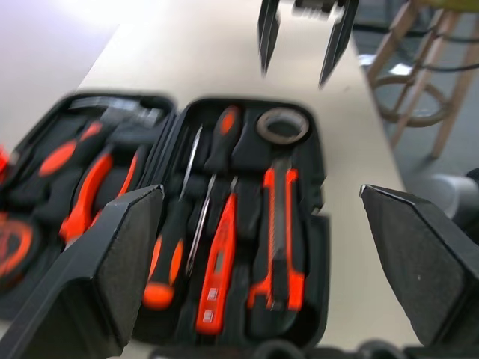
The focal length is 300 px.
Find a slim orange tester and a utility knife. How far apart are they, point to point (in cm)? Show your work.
Slim orange tester: at (218, 262), depth ≈ 20.7 cm
Utility knife: at (278, 239), depth ≈ 21.6 cm
Offset across the image ≈ 4.6 cm
Depth offset = 21.6 − 20.7 = 0.9 cm
Straight-line distance = √(offset across the image² + depth offset²) = √(4.6² + 0.9²) = 4.7 cm
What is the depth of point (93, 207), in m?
0.239
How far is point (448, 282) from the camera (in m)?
0.062
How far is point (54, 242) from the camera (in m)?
0.221
